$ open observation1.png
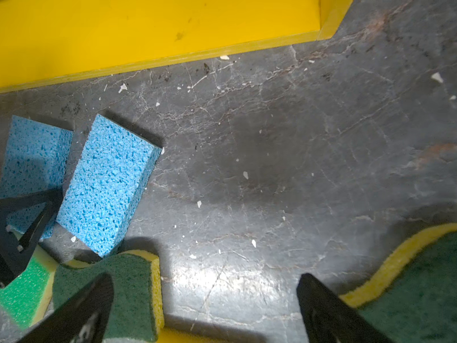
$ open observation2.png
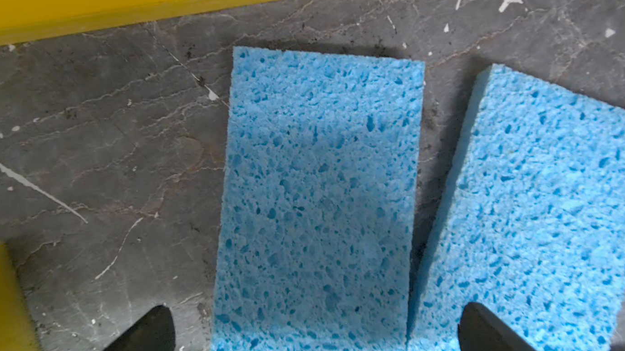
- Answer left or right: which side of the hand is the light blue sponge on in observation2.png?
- Right.
